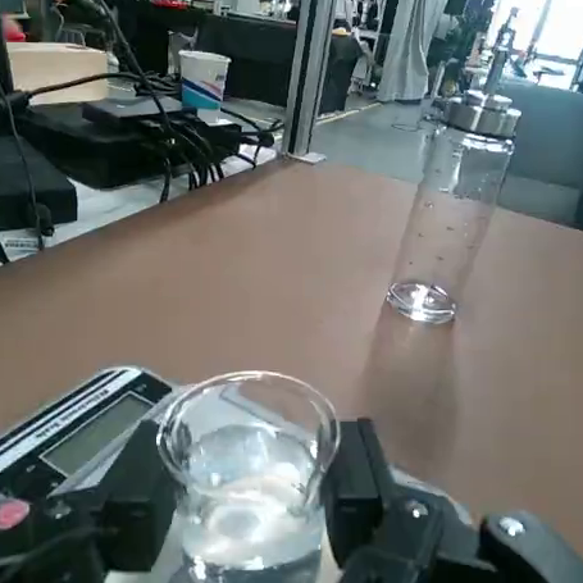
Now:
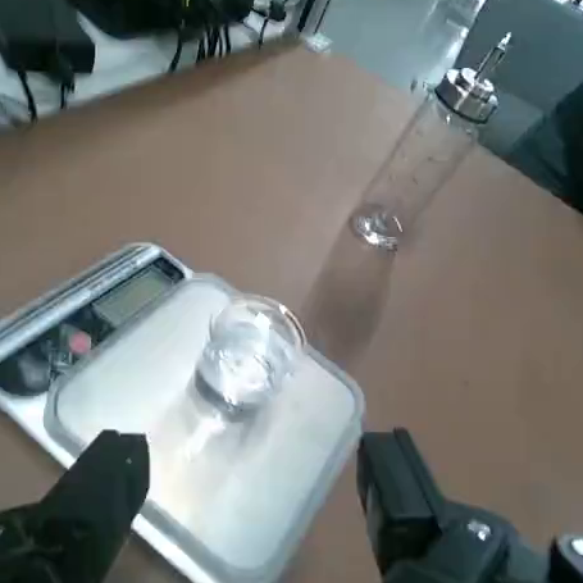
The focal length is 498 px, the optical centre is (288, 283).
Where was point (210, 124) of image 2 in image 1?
[205, 239]
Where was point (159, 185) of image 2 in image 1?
[147, 305]
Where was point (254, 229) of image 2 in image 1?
[269, 333]
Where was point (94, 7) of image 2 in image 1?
[77, 165]
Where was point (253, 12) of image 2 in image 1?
[241, 143]
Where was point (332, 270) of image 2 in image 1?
[379, 362]
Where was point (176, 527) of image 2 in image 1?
out of view
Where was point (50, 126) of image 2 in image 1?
[20, 267]
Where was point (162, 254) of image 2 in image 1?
[144, 375]
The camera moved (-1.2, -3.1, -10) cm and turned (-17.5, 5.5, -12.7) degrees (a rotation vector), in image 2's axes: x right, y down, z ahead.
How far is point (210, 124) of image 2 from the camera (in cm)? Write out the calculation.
In image 1: (205, 239)
Lens distortion: small
Without the rotation = (205, 239) rotated by (17.5, -5.5, 12.7) degrees = (177, 49)
Disparity in y = 49 - 124 = -75 px
Pixels from centre = 49 - 283 = -234 px
Depth = (focal length * move down - pixels from centre * move ahead) / disparity = (498 * (-3.1) - (-234) * (-10)) / (-75) = (-1543.8 - 2340) / (-75) = -3883.8 / (-75) = 51.8 cm
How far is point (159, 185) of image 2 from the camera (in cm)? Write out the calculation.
In image 1: (147, 305)
Lens distortion: small
Without the rotation = (147, 305) rotated by (17.5, -5.5, 12.7) degrees = (102, 109)
Disparity in y = 109 - 185 = -76 px
Pixels from centre = 109 - 283 = -174 px
Depth = (focal length * move down - pixels from centre * move ahead) / disparity = (498 * (-3.1) - (-174) * (-10)) / (-76) = (-1543.8 - 1740) / (-76) = -3283.8 / (-76) = 43.2 cm
